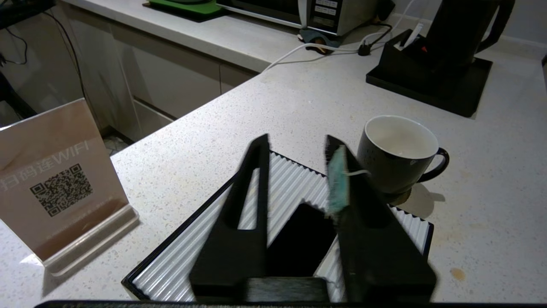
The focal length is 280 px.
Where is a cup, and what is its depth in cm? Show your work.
Position in the image: (380, 155)
Opposite edges: (371, 118), (420, 181)
Size in the image = sqrt((420 - 371)^2 + (181 - 118)^2) = 80 px
Actual size: about 10.1 cm
Distance from the camera = focal length * actual size / size in the image = 280 * 10.1 / 80 = 35.4 cm
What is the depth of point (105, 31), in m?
1.145
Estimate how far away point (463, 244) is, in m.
0.355
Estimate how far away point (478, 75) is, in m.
0.723
